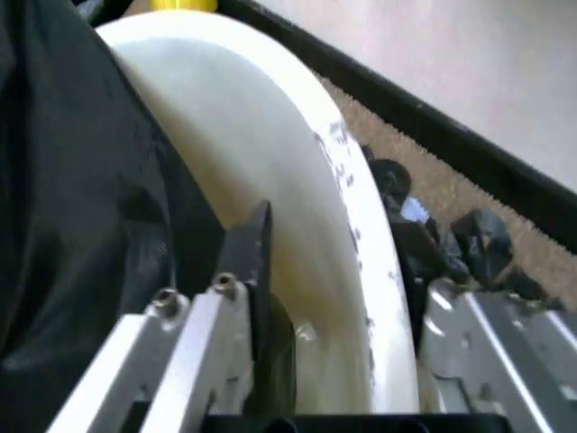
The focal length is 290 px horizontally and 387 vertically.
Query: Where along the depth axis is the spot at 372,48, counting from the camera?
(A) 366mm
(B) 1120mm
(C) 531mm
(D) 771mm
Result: A
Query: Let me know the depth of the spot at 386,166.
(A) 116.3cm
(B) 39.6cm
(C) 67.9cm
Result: B
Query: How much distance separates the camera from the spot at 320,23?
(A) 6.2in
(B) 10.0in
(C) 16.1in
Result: C
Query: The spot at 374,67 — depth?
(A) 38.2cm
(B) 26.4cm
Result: A
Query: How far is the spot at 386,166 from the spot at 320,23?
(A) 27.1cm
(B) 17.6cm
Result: B
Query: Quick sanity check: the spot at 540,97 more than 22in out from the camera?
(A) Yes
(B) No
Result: B
